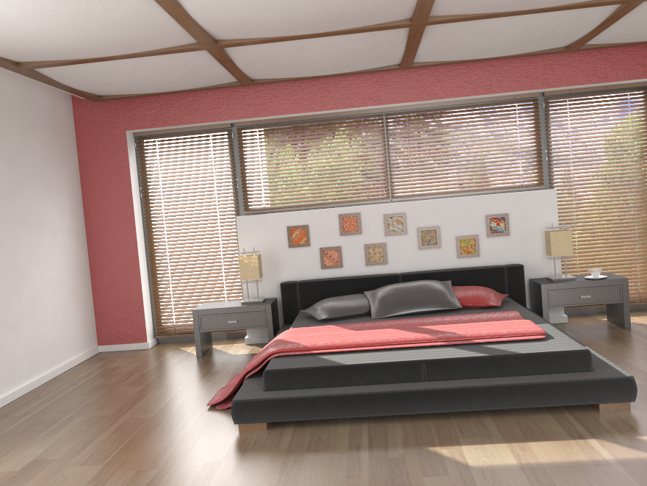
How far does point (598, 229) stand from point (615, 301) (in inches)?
38.0

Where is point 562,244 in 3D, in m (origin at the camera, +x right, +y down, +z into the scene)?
(2.02, 0.01, 5.57)

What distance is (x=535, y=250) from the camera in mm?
5886

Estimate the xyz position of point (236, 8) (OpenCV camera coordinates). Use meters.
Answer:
(-0.47, -1.28, 3.55)

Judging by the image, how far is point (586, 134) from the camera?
6.06m

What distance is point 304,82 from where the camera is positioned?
6.03m

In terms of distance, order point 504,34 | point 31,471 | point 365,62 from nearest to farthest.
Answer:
point 31,471 < point 504,34 < point 365,62

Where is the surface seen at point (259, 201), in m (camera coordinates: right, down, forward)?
(-0.62, -0.40, 6.29)

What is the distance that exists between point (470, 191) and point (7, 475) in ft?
14.8

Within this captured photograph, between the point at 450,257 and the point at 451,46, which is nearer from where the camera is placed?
the point at 451,46

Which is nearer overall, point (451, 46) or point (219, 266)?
point (451, 46)

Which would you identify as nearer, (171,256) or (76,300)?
(76,300)

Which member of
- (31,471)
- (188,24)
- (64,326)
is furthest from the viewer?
(64,326)

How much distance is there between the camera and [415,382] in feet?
12.1

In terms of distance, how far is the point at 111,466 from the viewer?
329 centimetres

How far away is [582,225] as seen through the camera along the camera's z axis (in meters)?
6.12

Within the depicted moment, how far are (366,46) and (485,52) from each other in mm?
1087

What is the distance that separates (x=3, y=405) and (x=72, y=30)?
269 cm

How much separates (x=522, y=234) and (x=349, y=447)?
327 centimetres

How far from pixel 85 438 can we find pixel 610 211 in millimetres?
4891

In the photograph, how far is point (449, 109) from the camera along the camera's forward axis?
20.1 ft

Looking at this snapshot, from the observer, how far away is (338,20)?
394 centimetres

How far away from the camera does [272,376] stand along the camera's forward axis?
12.3 ft
